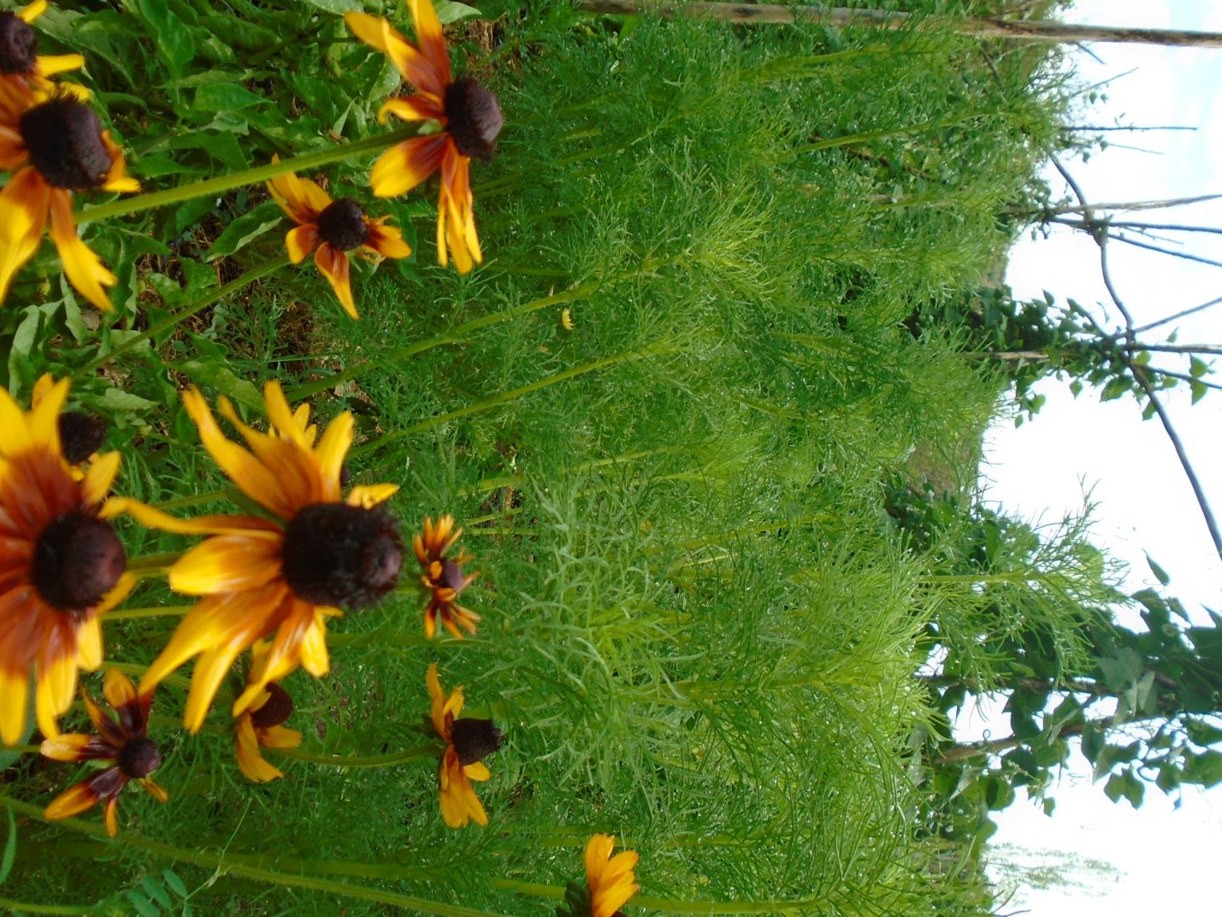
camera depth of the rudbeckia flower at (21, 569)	234 mm
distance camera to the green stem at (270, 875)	341 mm
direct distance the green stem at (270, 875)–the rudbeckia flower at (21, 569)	149 mm
